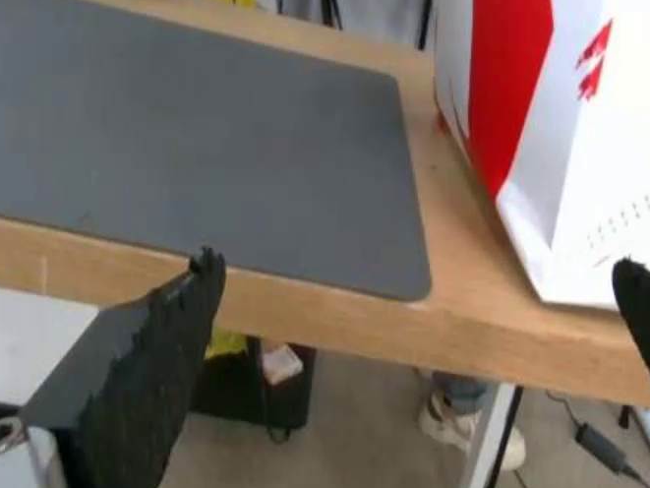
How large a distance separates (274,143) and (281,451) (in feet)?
3.147

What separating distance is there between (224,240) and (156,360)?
0.383ft

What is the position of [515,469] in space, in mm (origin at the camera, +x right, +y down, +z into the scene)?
(513, 457, 1214)

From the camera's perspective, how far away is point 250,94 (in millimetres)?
393

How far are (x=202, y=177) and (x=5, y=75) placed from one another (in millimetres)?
165

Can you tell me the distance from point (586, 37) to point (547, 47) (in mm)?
18

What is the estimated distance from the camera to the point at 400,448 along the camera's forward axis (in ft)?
4.008

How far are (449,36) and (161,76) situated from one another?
232 mm

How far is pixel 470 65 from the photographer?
9.92 inches

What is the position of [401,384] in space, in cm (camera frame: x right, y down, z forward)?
(23.0, 31.6, 140.7)

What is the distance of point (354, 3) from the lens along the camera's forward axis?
110.04 inches

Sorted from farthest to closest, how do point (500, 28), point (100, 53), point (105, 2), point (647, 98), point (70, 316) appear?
point (70, 316) > point (105, 2) > point (100, 53) > point (500, 28) > point (647, 98)

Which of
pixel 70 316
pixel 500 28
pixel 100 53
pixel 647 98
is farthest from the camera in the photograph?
pixel 70 316

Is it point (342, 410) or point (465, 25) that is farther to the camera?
point (342, 410)

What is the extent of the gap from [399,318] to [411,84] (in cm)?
39.7

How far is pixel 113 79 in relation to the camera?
36.4cm

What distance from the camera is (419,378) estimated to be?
1.433m

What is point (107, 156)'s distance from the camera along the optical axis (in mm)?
265

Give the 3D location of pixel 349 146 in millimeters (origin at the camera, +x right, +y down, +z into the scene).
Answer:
(18, -52, 339)

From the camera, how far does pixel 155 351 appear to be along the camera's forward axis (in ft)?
0.319

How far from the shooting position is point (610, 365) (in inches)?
7.32

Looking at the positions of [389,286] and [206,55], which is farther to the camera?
[206,55]

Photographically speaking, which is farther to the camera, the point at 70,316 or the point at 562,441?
the point at 562,441
